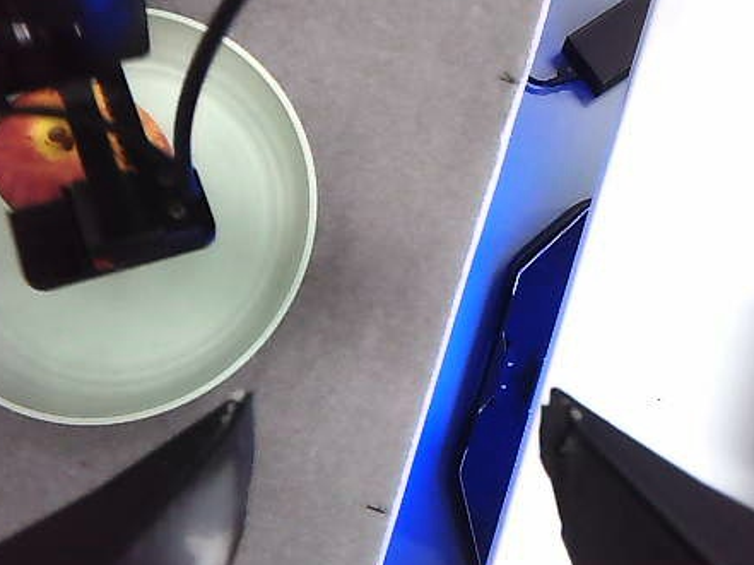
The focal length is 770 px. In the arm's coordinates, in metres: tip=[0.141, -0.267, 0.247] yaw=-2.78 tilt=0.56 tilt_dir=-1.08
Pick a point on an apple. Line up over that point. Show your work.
Apple: at (28, 148)
Spot straight below the gripper: (441, 413)
Offset right in the picture ≈ -0.163 m
Offset up in the picture ≈ 0.107 m
Picture right, in the arm's axes = (cos(yaw), sin(yaw)) = (cos(-2.78), sin(-2.78)) = (-0.935, -0.354)
Picture up, in the arm's axes = (-sin(yaw), cos(yaw)) = (0.354, -0.935)
Move = offset right × picture right + offset up × picture up = -0.163 × (-0.935, -0.354) + 0.107 × (0.354, -0.935) = (0.190, -0.042) m
Goal = tip + move = (0.141, -0.267) + (0.190, -0.042) = (0.331, -0.309) m
Length of the move = √(0.190² + (-0.042)²) = 0.195 m
Lined up before moving (within 0.02 m)? 0.195 ≥ 0.02, so no
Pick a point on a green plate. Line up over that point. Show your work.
Green plate: at (233, 276)
Spot straight below the gripper: (441, 413)
Offset right in the picture ≈ -0.099 m
Offset up in the picture ≈ 0.066 m
Picture right, in the arm's axes = (cos(yaw), sin(yaw)) = (cos(-2.78), sin(-2.78)) = (-0.935, -0.354)
Picture up, in the arm's axes = (-sin(yaw), cos(yaw)) = (0.354, -0.935)
Move = offset right × picture right + offset up × picture up = -0.099 × (-0.935, -0.354) + 0.066 × (0.354, -0.935) = (0.116, -0.027) m
Goal = tip + move = (0.141, -0.267) + (0.116, -0.027) = (0.257, -0.294) m
Length of the move = √(0.116² + (-0.027)²) = 0.119 m
Lined up before moving (within 0.02 m)? 0.119 ≥ 0.02, so no
